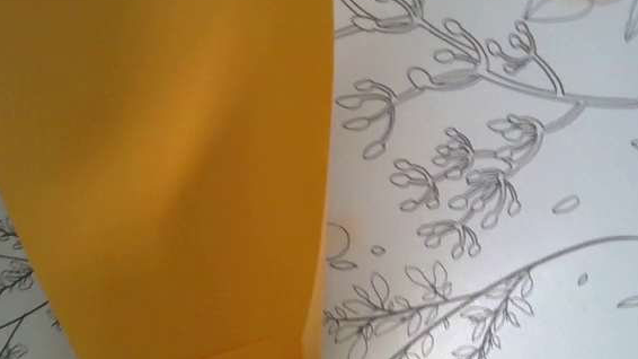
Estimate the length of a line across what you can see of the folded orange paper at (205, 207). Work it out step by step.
Physical size ≈ 7.5 cm
Opposite edges: (7, 207), (324, 207)
Size in the image = 324 - 7 = 317 px
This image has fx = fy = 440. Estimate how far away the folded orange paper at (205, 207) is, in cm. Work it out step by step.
Distance from the camera = focal length · physical size / size in the image = 440 · 7.5 / 317 = 10.4 cm
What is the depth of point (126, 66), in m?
0.097
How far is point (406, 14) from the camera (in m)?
0.101
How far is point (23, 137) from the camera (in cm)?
10.0
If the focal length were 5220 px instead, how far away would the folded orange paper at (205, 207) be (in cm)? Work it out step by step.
Distance from the camera = focal length · physical size / size in the image = 5220 · 7.5 / 317 = 123.5 cm
